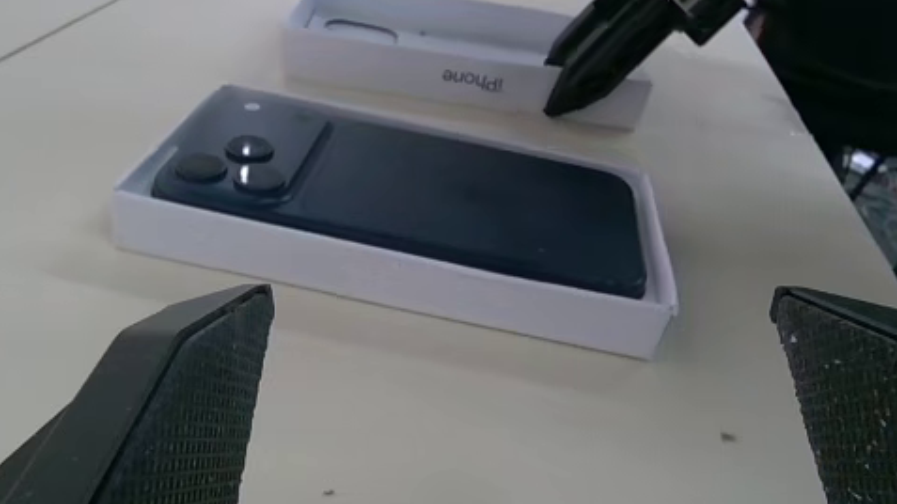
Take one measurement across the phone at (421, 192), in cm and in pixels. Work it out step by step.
Real size: about 16.1 cm
Edges: (181, 139), (640, 241)
Size in pixels = sqrt((640 - 181)^2 + (241 - 139)^2) = 470 px
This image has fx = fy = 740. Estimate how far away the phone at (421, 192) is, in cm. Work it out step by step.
Distance = focal length * real size / size in pixels = 740 * 16.1 / 470 = 25.3 cm
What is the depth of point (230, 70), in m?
0.375
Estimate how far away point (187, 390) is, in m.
0.074
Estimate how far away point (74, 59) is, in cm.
34.7
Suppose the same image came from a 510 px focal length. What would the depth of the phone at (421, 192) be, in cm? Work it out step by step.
Distance = focal length * real size / size in pixels = 510 * 16.1 / 470 = 17.5 cm
